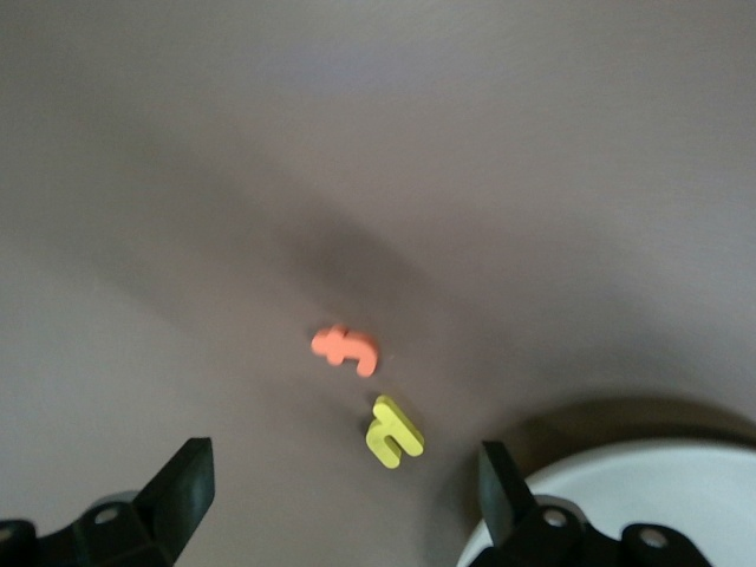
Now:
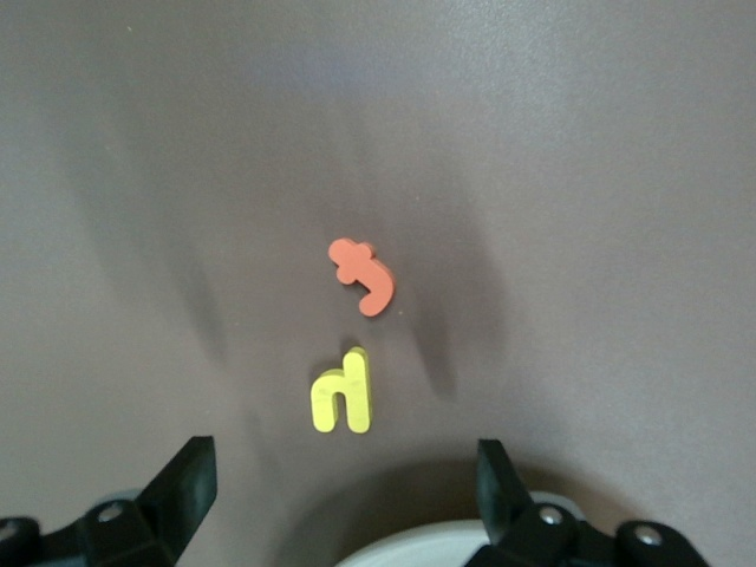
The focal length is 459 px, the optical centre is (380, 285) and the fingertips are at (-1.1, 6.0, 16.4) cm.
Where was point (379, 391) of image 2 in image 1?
[414, 416]
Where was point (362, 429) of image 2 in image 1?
[419, 451]
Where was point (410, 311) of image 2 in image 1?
[399, 351]
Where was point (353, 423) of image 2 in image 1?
[411, 450]
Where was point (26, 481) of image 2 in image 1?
out of view
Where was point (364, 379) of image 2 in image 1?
[397, 418]
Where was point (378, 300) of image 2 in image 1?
[369, 361]
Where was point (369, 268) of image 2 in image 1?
[349, 345]
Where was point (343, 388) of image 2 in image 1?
[387, 431]
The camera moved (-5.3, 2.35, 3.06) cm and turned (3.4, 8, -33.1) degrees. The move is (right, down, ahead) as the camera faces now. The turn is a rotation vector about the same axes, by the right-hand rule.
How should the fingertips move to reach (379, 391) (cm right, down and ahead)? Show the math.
Same point in image 1: (414, 416)
Lens distortion: small
Corrected for the turn = (414, 416) rotated by (-3.4, -8, 33.1) degrees = (266, 425)
Parallax in x = 266 - 379 = -113 px
Pixels from centre = 266 - 380 = -114 px
Depth = (focal length × move right - pixels from centre × move ahead) / parallax = (459 × (-5.3) - (-114) × 3.06) / (-113) = (-2432.7 - (-348.84)) / (-113) = -2083.86 / (-113) = 18.4 cm
Right of the camera = (x - centre x) × depth / focal length = (379 - 380) × 18.4 / 459 = 0.0 cm
Down from the camera = (y - centre y) × depth / focal length = (391 - 285) × 18.4 / 459 = 4.2 cm
Offset = (right, down, depth) - fingertips = (0.0, 4.2, 18.4) - (-1.1, 6.0, 16.4) = (1.1, -1.8, 2.0) cm
If I closed now, would that point be between the fingertips? no
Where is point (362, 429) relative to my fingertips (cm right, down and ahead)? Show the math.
Same point in image 1: (419, 451)
Lens distortion: small
Corrected for the turn = (419, 451) rotated by (-3.4, -8, 33.1) degrees = (250, 459)
Parallax in x = 250 - 362 = -112 px
Pixels from centre = 250 - 380 = -130 px
Depth = (focal length × move right - pixels from centre × move ahead) / parallax = (459 × (-5.3) - (-130) × 3.06) / (-112) = (-2432.7 - (-397.8)) / (-112) = -2034.9 / (-112) = 18.2 cm
Right of the camera = (x - centre x) × depth / focal length = (362 - 380) × 18.2 / 459 = -0.7 cm
Down from the camera = (y - centre y) × depth / focal length = (429 - 285) × 18.2 / 459 = 5.7 cm
Offset = (right, down, depth) - fingertips = (-0.7, 5.7, 18.2) - (-1.1, 6.0, 16.4) = (0.4, -0.3, 1.8) cm
If I closed now, would that point be between the fingertips? no
